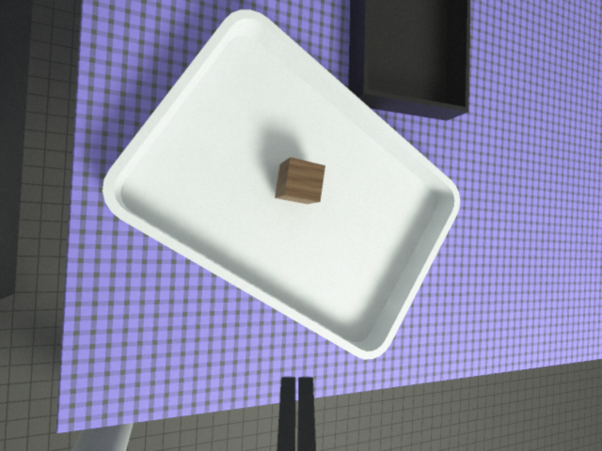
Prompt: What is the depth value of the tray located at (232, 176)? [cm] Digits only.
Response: 31.8

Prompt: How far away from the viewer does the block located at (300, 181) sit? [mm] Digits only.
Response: 303

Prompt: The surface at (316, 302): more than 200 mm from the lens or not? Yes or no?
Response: Yes.

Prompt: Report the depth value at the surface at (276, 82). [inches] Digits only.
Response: 13.1

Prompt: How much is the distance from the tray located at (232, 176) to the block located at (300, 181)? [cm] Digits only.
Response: 6.9

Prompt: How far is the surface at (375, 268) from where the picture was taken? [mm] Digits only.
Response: 373

